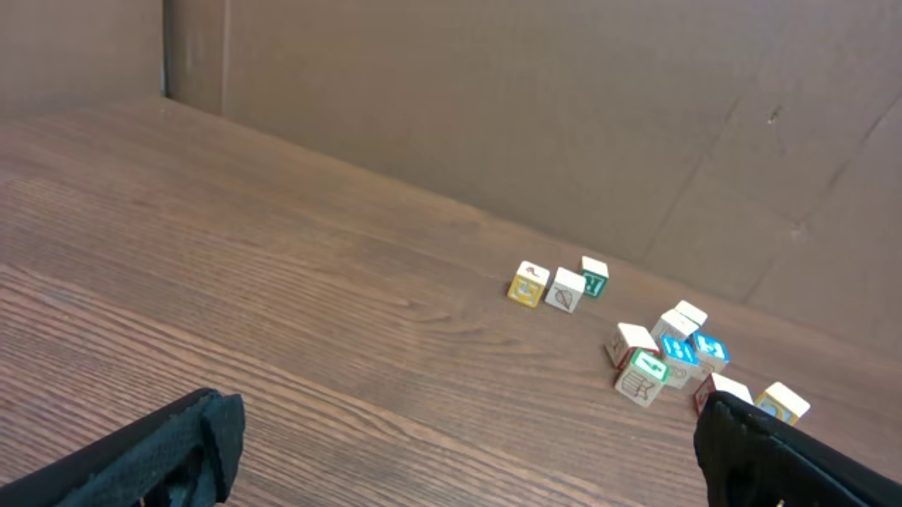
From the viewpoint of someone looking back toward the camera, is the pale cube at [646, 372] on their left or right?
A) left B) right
A) left
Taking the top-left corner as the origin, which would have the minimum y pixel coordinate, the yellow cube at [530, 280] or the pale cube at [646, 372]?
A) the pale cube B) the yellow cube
B) the yellow cube
